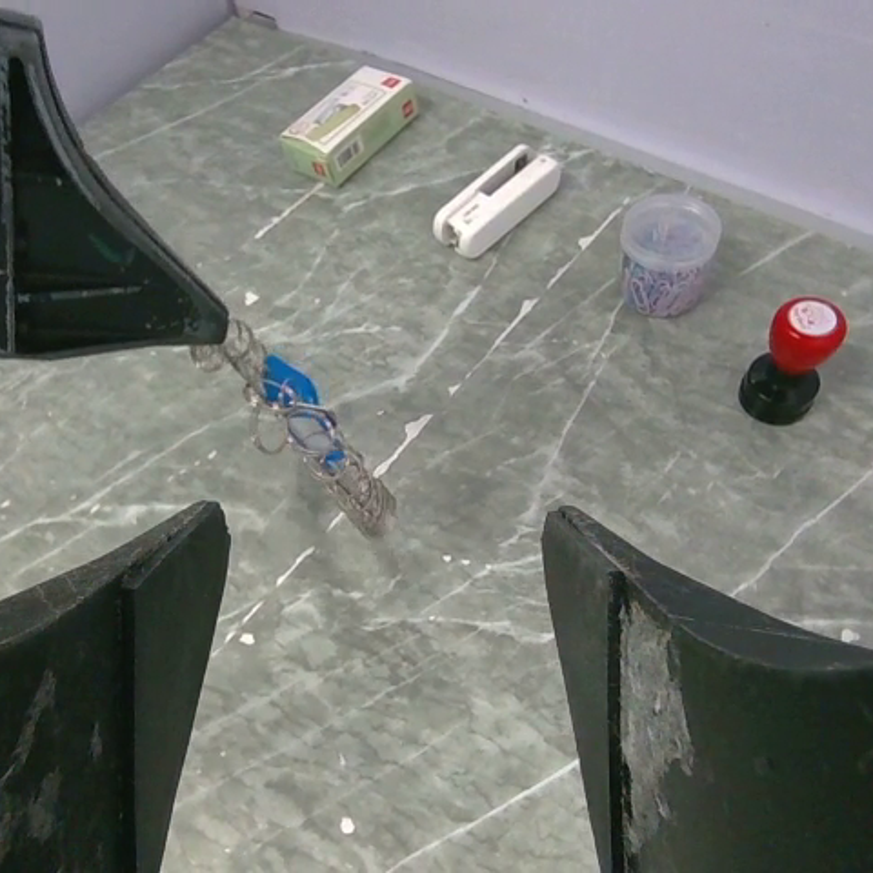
[request] In the camera's frame, with x right, y down, z forward, what is the (x, y, z) position of the red-and-black knob in meters?
[reply] (0.204, -0.039, 0.379)
[request] What are the camera-frame x, y, z coordinates of the white stapler, in meters? The axes are x right, y down, z forward.
[reply] (0.062, -0.168, 0.518)
